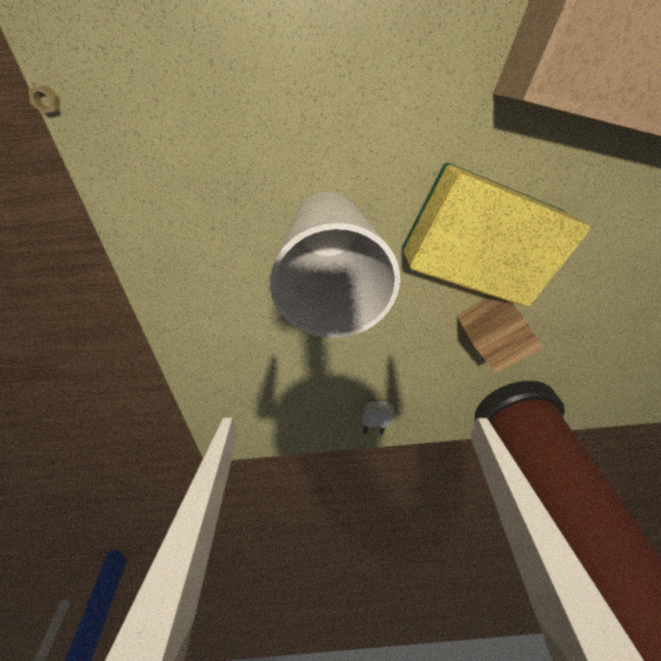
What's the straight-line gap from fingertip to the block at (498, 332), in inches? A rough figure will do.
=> The gap is 8 in.
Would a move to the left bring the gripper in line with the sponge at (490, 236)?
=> no
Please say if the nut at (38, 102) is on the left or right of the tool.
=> Left, as far as I can tell.
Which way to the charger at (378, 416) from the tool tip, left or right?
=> For the charger at (378, 416), it's right.
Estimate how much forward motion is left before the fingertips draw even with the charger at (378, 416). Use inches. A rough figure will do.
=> 7 in in the pointing direction.
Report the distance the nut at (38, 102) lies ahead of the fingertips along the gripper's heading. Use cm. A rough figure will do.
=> 17 cm in the pointing direction.
